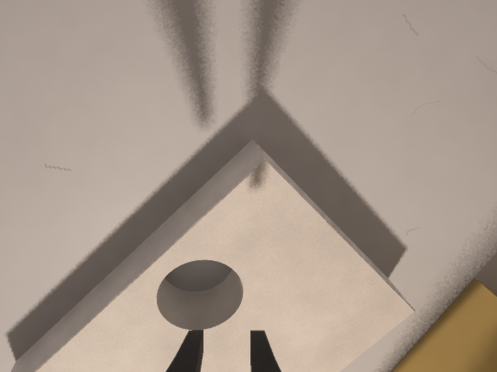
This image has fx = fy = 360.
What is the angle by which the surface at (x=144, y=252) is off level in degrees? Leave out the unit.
90

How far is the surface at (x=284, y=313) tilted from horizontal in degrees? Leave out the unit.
0

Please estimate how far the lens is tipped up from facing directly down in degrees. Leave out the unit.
26

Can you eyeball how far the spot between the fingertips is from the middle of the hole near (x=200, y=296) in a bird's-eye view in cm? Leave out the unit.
1.7

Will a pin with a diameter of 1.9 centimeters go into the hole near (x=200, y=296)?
Yes

